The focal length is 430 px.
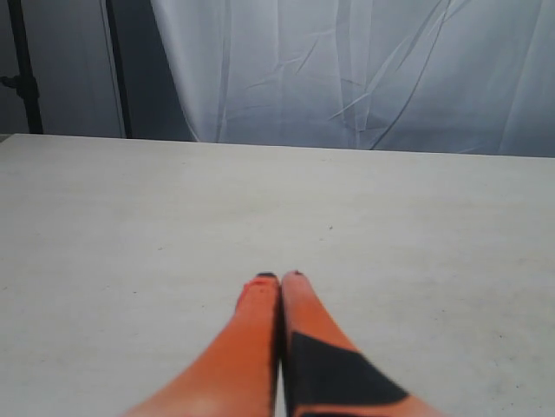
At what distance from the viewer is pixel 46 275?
397mm

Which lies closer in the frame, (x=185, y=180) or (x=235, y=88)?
(x=185, y=180)

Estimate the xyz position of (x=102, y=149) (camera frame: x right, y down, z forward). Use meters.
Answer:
(-0.256, -0.058, 0.635)

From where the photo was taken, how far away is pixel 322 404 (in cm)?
6.1

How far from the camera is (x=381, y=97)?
72.6 centimetres

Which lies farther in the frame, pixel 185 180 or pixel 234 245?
pixel 185 180

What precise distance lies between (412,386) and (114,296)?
0.830 feet

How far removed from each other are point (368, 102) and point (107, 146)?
1.406 ft

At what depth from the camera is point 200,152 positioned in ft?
2.113

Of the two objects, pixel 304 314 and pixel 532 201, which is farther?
pixel 532 201

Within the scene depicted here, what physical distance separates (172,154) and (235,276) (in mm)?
289

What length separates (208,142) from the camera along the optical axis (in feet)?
2.463

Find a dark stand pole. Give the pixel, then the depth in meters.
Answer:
(22, 69), 0.674 meters

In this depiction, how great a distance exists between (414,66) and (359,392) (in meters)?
0.704

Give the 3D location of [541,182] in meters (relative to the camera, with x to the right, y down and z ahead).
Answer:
(0.372, -0.009, 0.604)

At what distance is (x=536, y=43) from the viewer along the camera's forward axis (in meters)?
0.669

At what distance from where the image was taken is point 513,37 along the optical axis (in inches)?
26.22

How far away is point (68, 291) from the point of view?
1.247 ft
